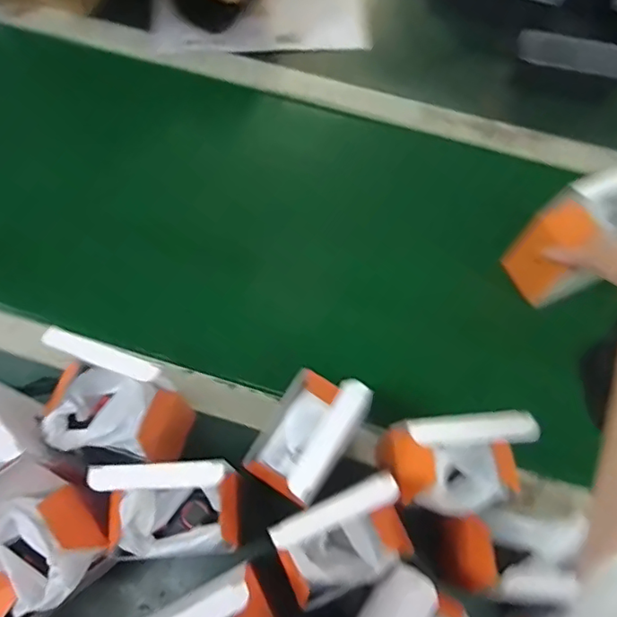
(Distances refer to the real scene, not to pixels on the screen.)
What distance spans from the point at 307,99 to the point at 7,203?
0.48m

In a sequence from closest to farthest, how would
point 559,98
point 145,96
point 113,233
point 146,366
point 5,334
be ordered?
point 146,366 < point 5,334 < point 559,98 < point 145,96 < point 113,233

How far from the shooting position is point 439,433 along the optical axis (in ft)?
1.32

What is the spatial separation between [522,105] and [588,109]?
0.09 m

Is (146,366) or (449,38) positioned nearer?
(146,366)

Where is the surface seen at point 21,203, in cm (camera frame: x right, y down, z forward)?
(-44.4, -16.3, 84.2)

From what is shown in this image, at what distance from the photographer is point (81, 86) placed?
0.80 meters

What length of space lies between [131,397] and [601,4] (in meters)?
0.80

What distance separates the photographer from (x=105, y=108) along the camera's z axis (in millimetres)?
837

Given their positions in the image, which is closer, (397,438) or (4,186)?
(397,438)

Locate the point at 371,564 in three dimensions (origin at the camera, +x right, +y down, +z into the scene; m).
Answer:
(0.047, 0.189, 0.400)

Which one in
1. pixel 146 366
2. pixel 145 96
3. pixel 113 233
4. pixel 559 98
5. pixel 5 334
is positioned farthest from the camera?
pixel 113 233

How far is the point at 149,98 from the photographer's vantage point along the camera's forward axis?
858 millimetres

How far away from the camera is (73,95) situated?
2.615 feet

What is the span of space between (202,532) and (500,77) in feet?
2.30

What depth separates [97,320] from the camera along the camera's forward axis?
3.402 ft

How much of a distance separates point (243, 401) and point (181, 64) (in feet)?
1.60

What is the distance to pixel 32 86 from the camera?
759mm

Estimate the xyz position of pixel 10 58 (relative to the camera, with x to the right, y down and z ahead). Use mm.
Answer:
(-400, -335, 729)

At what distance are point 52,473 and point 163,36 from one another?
2.033 feet

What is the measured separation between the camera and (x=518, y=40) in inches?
28.71

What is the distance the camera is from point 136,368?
415 millimetres

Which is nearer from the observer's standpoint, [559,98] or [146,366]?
[146,366]
